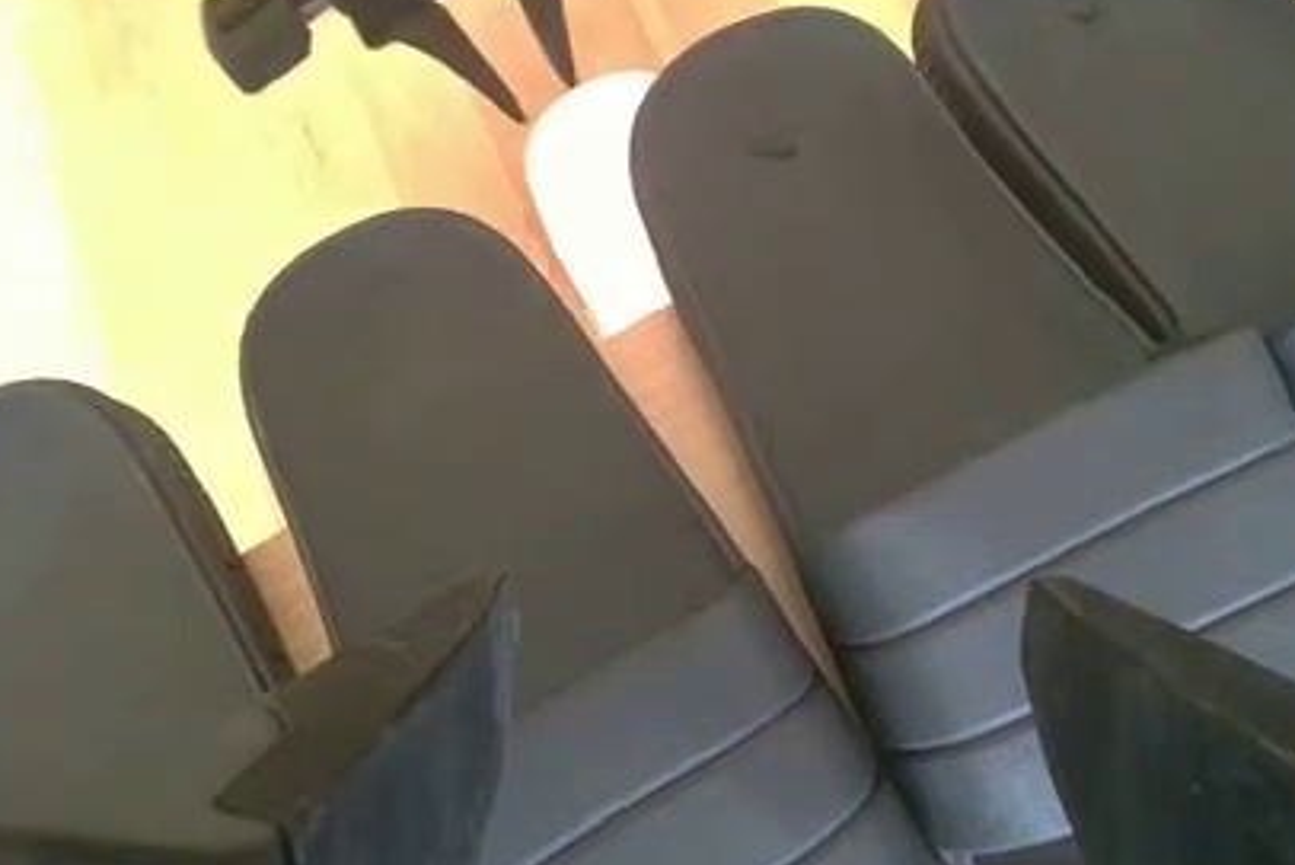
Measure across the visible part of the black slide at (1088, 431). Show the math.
Physical span ≈ 8.9 cm
Edges: (801, 574), (1261, 346)
Span in the image = √((1261 − 801)² + (574 − 346)²) = 513 px
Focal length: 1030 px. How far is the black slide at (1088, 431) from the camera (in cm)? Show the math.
Distance = focal length × physical span ÷ span in the image = 1030 × 8.9 ÷ 513 = 17.9 cm
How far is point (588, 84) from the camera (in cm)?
43.4
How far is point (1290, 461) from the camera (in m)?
0.175
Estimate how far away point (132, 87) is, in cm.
47.5
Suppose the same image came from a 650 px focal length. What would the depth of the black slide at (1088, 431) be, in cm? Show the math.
Distance = focal length × physical span ÷ span in the image = 650 × 8.9 ÷ 513 = 11.3 cm
